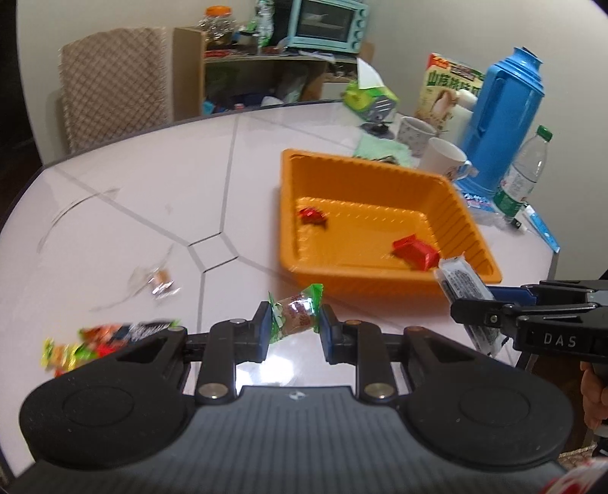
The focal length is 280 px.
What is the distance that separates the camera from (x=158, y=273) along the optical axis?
0.276 meters

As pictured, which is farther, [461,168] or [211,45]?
[211,45]

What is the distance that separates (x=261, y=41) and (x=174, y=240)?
117.5 centimetres

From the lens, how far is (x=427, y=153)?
475mm

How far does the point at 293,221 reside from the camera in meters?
0.311

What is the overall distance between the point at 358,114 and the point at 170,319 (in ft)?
2.257

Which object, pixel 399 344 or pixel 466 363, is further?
pixel 399 344

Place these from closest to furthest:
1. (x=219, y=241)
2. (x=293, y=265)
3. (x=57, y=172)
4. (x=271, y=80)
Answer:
(x=293, y=265), (x=219, y=241), (x=57, y=172), (x=271, y=80)

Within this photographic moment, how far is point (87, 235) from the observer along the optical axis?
0.305m

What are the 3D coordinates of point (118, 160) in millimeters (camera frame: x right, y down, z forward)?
(-321, -145, 423)

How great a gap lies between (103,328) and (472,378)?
10.74 inches

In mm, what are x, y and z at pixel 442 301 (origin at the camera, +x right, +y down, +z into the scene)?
(187, 79, 326)

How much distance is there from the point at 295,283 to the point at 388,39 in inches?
53.73

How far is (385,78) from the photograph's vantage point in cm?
121.6

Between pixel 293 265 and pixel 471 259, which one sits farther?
pixel 471 259

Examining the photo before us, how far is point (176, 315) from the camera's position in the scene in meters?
0.262

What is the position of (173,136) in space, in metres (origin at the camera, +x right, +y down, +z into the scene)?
(-0.244, -0.206, 0.498)

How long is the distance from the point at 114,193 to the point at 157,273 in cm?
18.8

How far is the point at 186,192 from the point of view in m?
0.390

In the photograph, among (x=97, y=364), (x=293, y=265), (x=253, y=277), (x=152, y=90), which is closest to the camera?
(x=97, y=364)

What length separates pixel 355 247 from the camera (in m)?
0.365

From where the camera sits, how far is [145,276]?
0.285 meters

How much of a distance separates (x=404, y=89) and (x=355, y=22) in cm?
42.4
